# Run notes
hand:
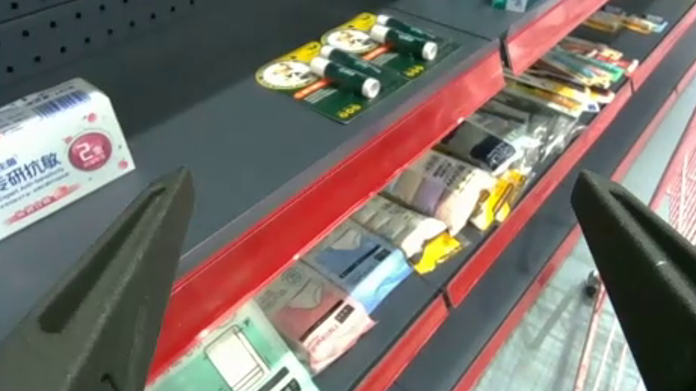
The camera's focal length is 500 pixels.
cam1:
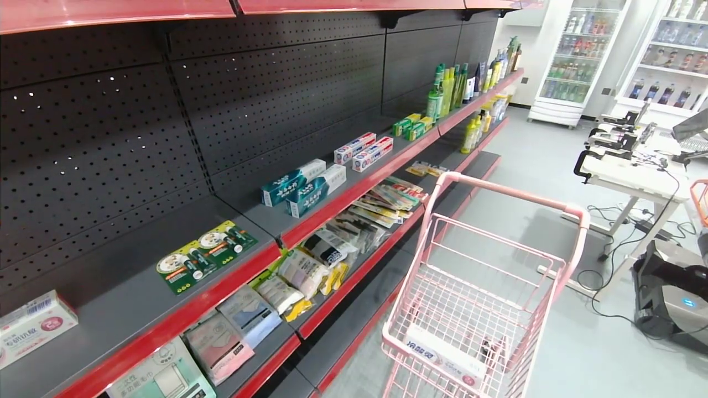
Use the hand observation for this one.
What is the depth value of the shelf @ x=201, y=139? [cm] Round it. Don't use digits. Thirty-eight centimetres
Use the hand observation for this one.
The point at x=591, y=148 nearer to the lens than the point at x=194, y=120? No
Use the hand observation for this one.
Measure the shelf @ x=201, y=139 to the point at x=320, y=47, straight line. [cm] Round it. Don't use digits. Seventeen centimetres
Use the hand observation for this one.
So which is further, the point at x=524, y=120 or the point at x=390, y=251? The point at x=524, y=120
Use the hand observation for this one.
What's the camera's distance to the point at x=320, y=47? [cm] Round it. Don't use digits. Forty-nine centimetres
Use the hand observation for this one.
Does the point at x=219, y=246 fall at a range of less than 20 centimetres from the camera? No
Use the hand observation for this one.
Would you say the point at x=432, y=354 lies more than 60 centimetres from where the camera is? Yes
